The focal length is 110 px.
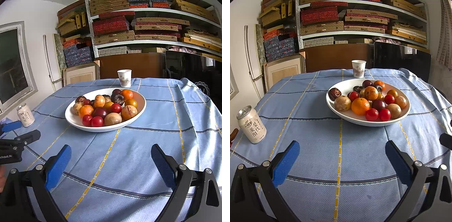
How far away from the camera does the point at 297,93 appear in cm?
40.7

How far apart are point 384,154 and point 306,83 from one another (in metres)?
0.46

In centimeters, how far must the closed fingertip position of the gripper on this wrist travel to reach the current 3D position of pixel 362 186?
9.7

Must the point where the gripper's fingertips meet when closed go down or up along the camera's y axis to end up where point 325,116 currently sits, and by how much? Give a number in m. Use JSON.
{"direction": "up", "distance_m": 0.023}

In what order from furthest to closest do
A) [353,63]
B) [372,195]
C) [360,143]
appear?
[353,63], [360,143], [372,195]

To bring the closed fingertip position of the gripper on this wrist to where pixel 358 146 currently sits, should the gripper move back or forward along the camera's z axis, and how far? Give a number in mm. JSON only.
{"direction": "forward", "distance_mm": 80}

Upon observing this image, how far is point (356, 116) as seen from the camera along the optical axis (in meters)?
0.26

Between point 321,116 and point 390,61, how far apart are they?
124.7cm

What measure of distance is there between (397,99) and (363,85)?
0.14m

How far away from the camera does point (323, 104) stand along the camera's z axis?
338 mm

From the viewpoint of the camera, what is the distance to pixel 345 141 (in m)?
0.22

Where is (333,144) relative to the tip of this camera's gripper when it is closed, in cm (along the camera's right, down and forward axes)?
(-1.7, 3.5, 8.7)

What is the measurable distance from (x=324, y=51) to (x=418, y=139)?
1.31m

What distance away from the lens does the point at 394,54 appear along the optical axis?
1070mm

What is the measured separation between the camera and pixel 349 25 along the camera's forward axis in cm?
98.0

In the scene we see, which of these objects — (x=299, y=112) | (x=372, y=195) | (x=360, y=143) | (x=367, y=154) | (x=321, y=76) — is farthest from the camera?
(x=321, y=76)

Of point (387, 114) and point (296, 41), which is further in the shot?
point (296, 41)

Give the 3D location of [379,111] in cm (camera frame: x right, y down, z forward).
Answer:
(9.7, 0.1, 25.1)

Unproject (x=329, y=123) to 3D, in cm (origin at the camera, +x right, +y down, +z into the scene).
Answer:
(-3.0, 3.1, 26.8)

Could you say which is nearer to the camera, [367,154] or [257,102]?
[367,154]

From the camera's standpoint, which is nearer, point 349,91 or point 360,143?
point 360,143

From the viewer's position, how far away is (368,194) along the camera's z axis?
0.13 metres

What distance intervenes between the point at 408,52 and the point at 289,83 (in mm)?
1438

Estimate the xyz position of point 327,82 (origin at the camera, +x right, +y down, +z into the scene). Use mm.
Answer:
(-66, -138, 486)

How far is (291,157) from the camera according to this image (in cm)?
9.0

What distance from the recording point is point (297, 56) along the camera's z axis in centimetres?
111.2

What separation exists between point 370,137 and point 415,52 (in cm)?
151.9
